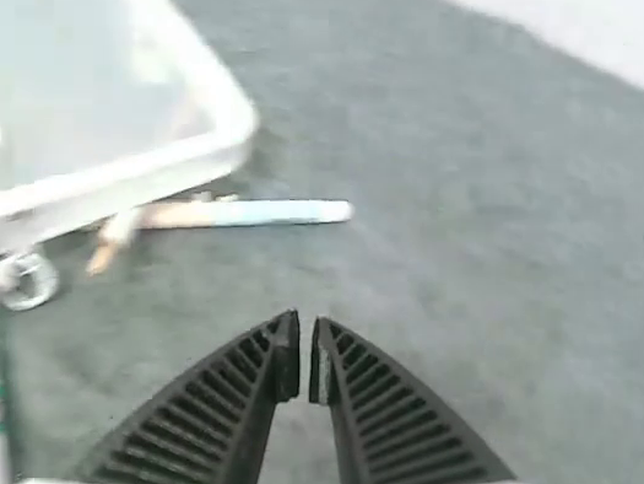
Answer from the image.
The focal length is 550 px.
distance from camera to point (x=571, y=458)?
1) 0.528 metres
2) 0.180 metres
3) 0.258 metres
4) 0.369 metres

3) 0.258 metres

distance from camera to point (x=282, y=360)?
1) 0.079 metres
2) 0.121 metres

2) 0.121 metres

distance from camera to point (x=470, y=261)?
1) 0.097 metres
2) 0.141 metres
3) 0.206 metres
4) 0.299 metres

4) 0.299 metres

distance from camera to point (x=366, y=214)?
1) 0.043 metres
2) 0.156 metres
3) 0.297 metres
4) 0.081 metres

3) 0.297 metres

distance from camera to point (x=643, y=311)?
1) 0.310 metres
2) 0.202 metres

1) 0.310 metres

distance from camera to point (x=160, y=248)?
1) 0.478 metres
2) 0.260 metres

2) 0.260 metres

